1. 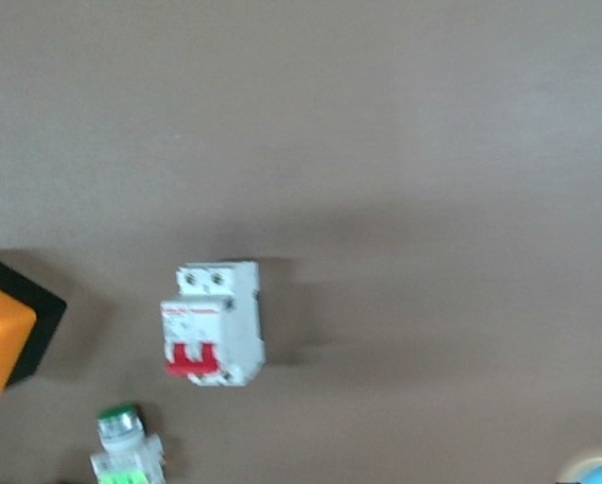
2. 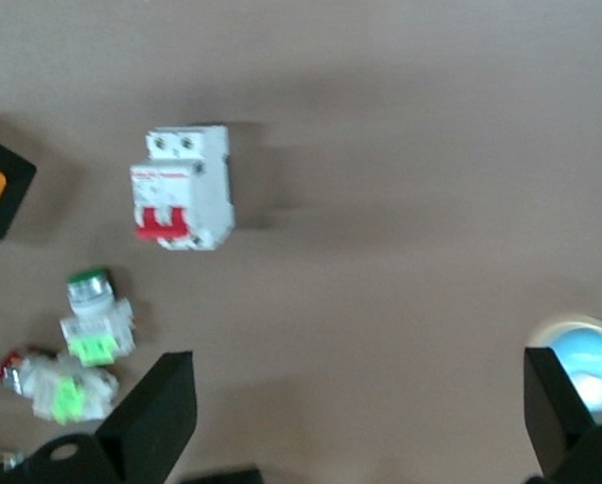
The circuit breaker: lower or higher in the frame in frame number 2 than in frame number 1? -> Higher.
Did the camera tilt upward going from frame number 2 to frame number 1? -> Yes.
